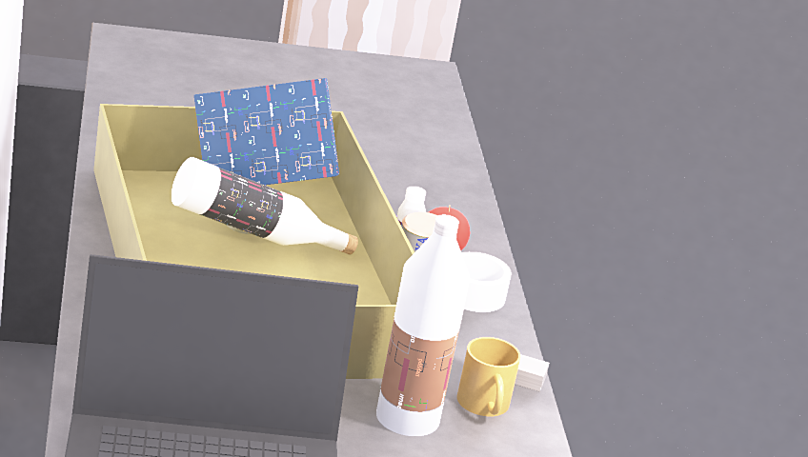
> Give me the width of the mug, please. Tell me briefly.
Around 0.07 m across.
> how far apart the roll of tape at (x=486, y=282) and the bottle at (x=252, y=208)
Tell me briefly.
It's about 0.37 m.
> Hey, how wide's the bottle at (x=252, y=208)? Tell me briefly.
Around 0.07 m, I'd say.
